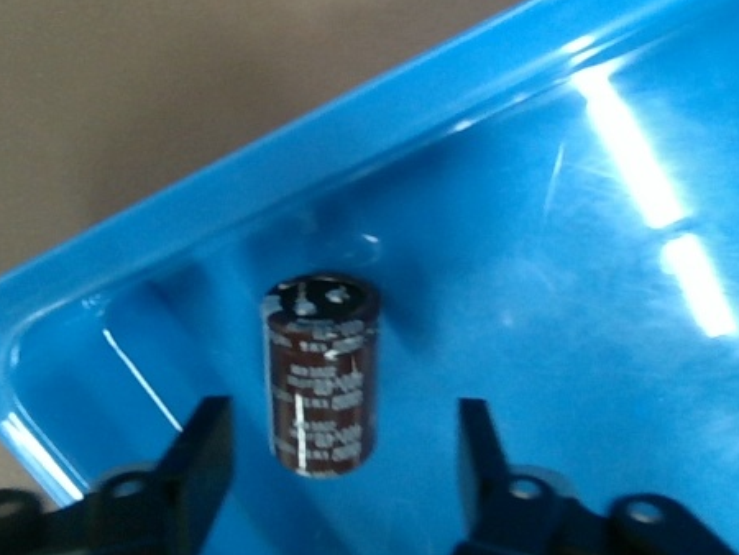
<question>Does this frame include the electrolytic capacitor? Answer in JSON.</question>
<answer>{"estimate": true}</answer>
<question>Point to the tray, then give the depth in inches. Answer in JSON.</question>
<answer>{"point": [345, 125], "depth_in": 5}</answer>
